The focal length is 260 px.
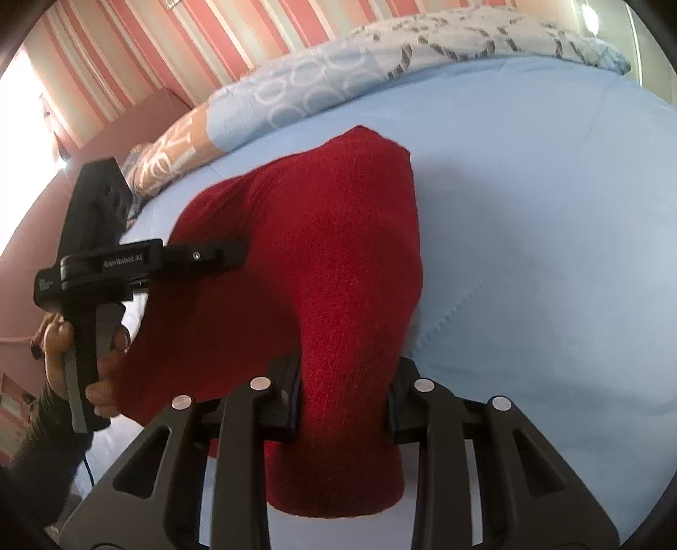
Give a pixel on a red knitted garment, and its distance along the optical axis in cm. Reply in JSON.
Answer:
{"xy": [305, 253], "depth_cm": 12.0}

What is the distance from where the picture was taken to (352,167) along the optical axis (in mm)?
144

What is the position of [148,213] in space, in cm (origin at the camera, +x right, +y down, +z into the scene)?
(-67.4, -20.2, 73.5)

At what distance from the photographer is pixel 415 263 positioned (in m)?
0.111

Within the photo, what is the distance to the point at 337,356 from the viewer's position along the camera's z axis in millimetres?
86

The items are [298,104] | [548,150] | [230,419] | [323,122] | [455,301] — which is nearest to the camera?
[230,419]

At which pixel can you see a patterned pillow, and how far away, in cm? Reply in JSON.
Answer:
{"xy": [321, 85], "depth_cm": 47.5}

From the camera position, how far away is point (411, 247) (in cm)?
11.4

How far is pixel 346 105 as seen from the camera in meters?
0.480

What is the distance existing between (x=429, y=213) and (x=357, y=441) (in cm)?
17.8

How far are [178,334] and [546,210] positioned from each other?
0.280 metres

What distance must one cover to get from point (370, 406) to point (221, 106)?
802 millimetres

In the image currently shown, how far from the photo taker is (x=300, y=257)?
0.121 meters

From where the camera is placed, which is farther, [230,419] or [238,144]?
[238,144]

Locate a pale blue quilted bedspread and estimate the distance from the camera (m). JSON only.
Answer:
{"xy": [550, 211], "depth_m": 0.148}

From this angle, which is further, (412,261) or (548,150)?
(548,150)

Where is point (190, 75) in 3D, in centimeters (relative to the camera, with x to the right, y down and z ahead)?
(-100.9, -132.5, 118.7)

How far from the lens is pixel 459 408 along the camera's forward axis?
0.060 m

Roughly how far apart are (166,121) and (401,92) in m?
1.634

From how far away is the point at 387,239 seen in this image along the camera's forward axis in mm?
111
